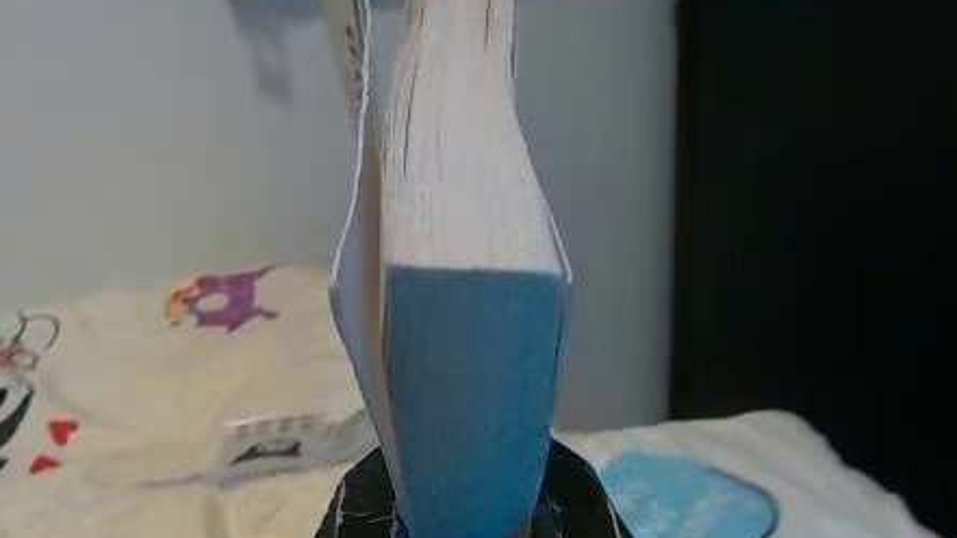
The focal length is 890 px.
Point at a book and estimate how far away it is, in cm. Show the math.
Location: (450, 267)
Endpoints: (361, 387), (556, 370)
Span in pixels = √((556 - 361)² + (387 - 370)²) = 196 px
Real span ≈ 1.8 cm
Distance from the camera = focal length × real span / span in pixels = 890 × 1.8 / 196 = 8.2 cm
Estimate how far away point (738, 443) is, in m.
0.399
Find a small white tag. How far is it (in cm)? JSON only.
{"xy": [265, 445], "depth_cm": 48.7}
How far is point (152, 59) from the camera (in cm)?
80.6
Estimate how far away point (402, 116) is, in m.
0.102
